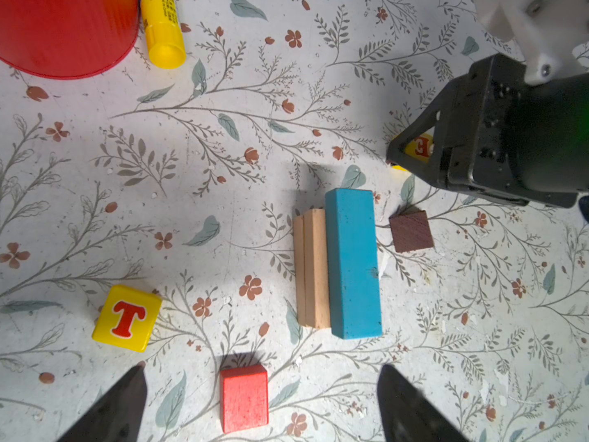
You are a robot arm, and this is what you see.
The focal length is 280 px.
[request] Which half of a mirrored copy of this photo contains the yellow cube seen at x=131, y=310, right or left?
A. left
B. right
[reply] B
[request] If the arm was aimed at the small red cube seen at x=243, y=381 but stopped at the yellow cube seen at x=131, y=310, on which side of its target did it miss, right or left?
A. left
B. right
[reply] A
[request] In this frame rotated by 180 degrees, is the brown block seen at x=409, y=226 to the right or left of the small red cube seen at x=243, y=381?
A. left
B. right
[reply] A
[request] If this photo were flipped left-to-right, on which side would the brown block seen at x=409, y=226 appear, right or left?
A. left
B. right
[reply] A
